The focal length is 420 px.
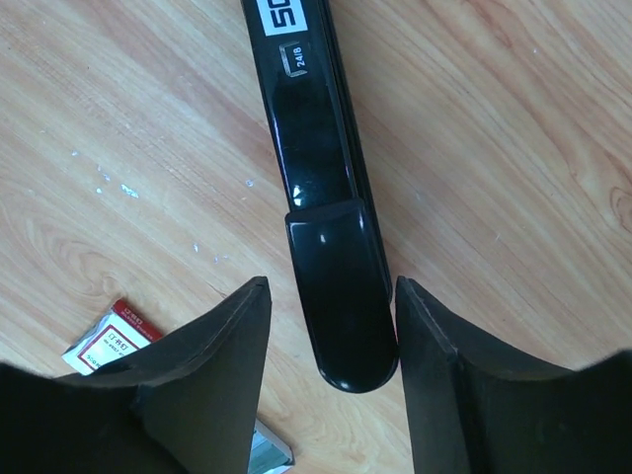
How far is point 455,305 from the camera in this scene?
0.203m

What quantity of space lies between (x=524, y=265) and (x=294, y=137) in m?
0.131

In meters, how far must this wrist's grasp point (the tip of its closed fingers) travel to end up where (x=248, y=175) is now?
0.064

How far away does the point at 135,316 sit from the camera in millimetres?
208

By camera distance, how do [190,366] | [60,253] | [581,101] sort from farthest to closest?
[60,253], [581,101], [190,366]

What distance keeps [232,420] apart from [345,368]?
5.1 centimetres

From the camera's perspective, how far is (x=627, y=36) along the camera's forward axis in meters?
0.162

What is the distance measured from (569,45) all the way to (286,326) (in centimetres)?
17.3

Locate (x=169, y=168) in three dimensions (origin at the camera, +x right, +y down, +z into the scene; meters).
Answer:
(-0.064, -0.030, 0.186)

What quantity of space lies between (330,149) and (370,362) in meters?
0.068

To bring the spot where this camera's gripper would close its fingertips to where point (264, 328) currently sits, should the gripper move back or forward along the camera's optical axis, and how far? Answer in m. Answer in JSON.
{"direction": "back", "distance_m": 0.018}

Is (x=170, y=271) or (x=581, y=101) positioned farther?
(x=170, y=271)

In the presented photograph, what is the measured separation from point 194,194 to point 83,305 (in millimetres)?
82

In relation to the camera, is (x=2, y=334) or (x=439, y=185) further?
(x=2, y=334)

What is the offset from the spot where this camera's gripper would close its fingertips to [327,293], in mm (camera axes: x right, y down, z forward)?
(4, 0, -18)

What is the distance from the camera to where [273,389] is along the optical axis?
0.731 ft

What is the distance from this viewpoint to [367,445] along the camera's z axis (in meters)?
0.234

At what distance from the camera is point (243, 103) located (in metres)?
0.176

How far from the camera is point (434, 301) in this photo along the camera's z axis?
11.2 centimetres

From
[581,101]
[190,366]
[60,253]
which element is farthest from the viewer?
[60,253]

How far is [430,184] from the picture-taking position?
18.4cm

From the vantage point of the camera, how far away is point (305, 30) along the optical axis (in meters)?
0.127

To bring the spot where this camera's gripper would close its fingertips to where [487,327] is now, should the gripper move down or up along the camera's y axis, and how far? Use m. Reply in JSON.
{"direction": "down", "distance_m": 0.028}

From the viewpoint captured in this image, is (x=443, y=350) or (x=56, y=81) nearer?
(x=443, y=350)

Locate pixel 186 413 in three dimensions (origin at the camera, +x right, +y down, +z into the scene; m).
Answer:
(-0.020, 0.027, 0.066)

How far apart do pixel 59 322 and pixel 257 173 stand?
127 millimetres

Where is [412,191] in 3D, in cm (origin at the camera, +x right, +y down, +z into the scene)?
(4.3, -2.0, 18.6)
